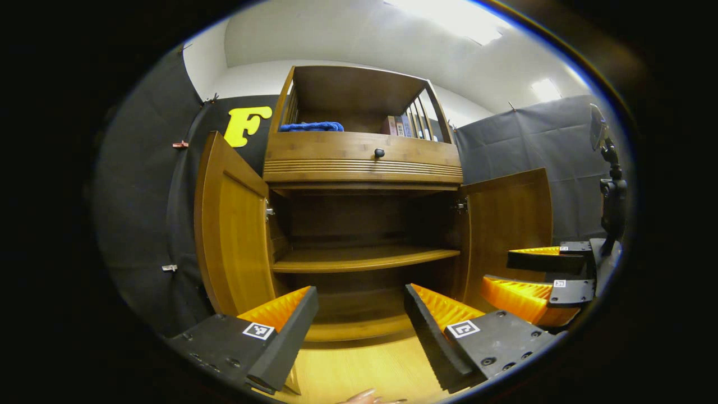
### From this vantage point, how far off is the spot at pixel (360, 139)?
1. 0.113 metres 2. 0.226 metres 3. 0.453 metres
3

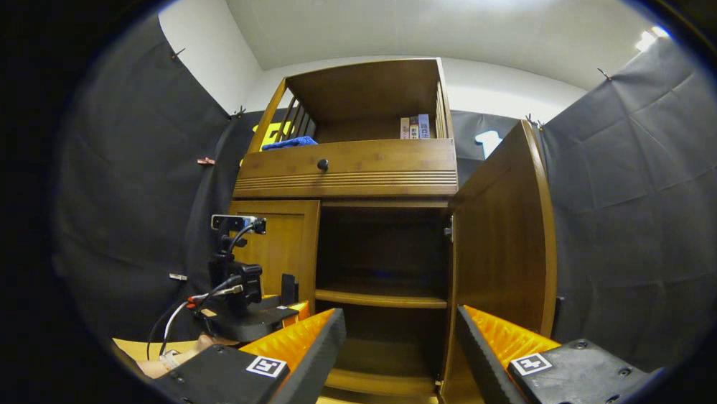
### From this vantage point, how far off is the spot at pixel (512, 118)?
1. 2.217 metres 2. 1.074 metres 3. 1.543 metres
2

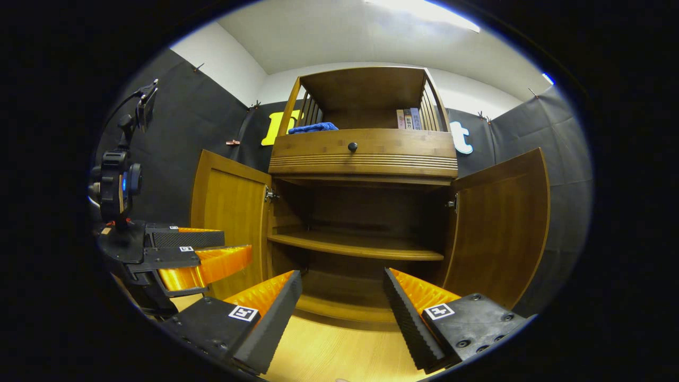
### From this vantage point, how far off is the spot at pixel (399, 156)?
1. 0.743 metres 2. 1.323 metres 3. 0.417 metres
3

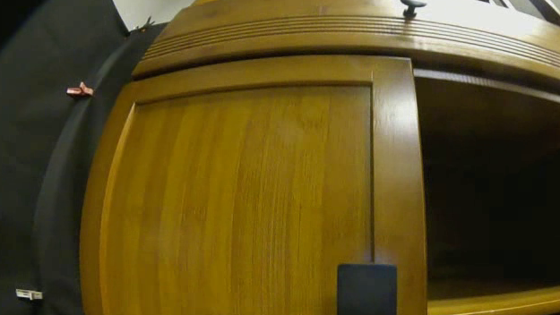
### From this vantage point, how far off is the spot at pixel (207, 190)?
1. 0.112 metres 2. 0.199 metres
2

